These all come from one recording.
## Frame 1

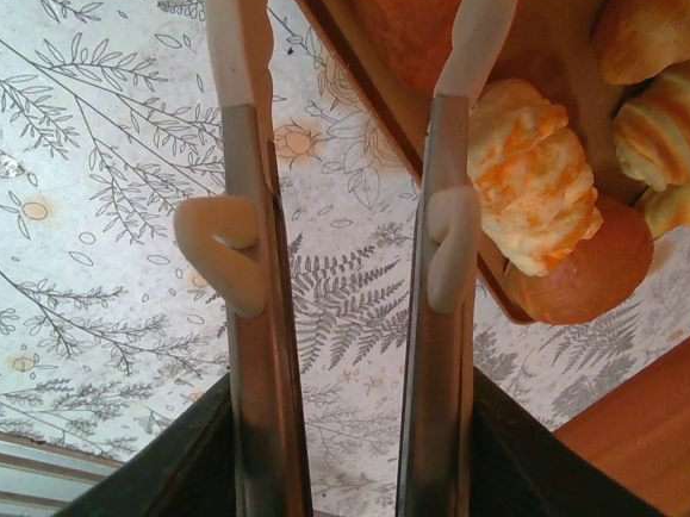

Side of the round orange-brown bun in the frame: right.
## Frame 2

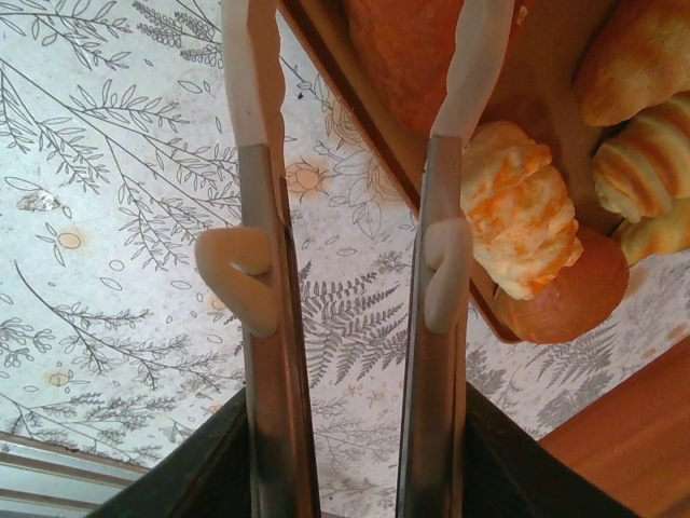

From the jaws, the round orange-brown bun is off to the right as seen in the photo.
